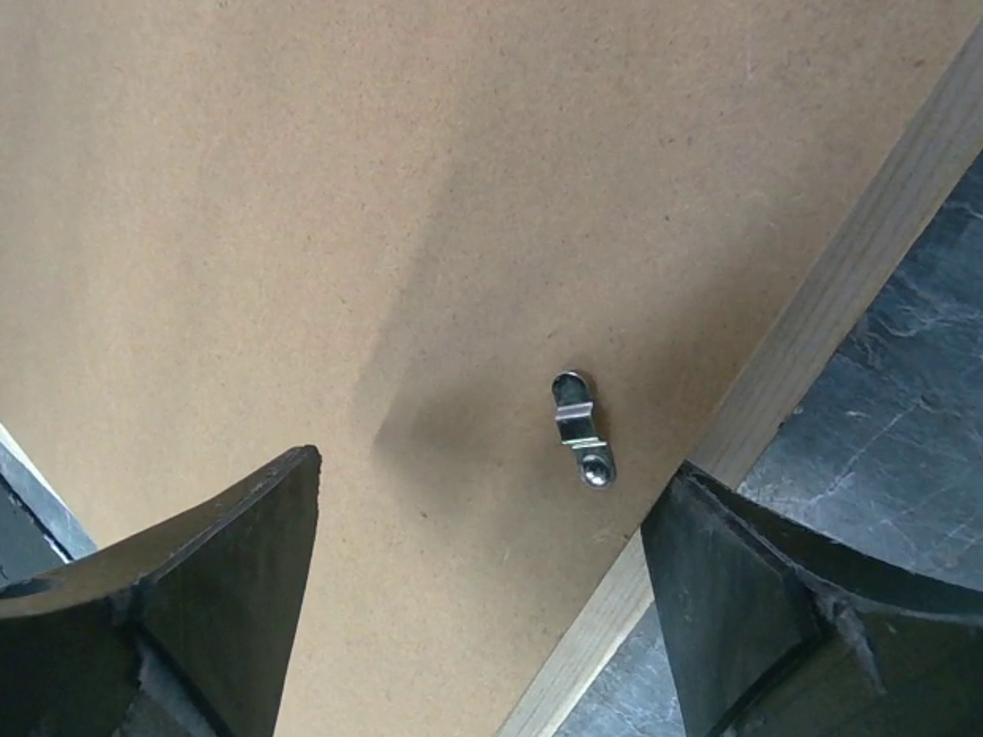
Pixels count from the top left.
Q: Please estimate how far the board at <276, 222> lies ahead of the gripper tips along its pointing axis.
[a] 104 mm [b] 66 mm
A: b
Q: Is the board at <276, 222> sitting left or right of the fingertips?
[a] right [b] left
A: b
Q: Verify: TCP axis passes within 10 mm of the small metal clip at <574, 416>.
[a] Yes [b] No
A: b
